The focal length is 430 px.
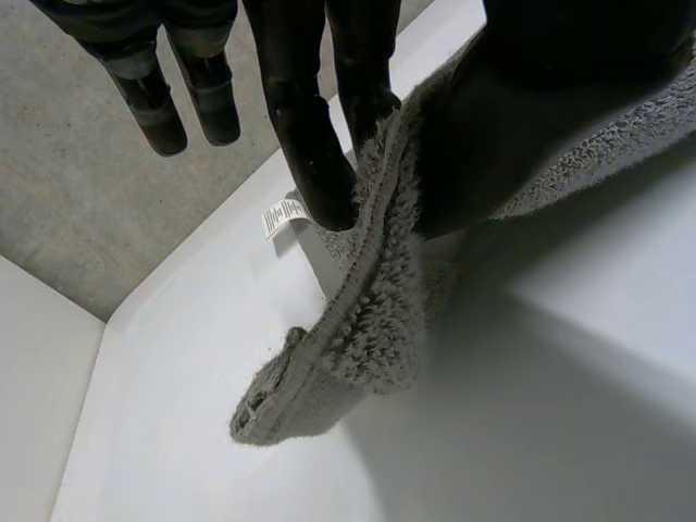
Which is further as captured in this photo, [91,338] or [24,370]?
[91,338]

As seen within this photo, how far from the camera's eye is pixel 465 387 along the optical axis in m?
0.159

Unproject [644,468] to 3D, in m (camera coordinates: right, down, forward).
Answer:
(0.076, 0.052, 0.109)

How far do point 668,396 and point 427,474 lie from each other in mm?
76

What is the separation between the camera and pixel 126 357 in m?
0.475

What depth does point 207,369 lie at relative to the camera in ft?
1.060

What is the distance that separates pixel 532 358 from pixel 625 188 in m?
0.079

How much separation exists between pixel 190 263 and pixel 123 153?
0.683 ft

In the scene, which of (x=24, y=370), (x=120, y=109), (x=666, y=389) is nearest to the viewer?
(x=666, y=389)

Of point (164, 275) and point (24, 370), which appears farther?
point (164, 275)

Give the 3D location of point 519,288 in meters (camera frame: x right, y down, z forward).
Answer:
(0.069, 0.010, 0.172)

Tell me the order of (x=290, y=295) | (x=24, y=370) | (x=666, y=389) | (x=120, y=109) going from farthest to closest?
1. (x=120, y=109)
2. (x=24, y=370)
3. (x=290, y=295)
4. (x=666, y=389)

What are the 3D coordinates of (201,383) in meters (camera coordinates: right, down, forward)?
(-0.108, 0.087, 0.313)

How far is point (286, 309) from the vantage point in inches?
12.00

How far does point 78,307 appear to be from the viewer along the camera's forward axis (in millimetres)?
643

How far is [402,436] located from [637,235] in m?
0.114

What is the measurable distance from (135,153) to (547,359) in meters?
0.641

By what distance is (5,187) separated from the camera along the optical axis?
578mm

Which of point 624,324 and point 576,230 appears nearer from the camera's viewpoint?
point 624,324

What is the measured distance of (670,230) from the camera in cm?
14.5

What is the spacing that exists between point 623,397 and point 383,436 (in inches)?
3.42

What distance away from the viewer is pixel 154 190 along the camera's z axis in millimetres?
647

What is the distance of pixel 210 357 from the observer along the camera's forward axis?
333 millimetres
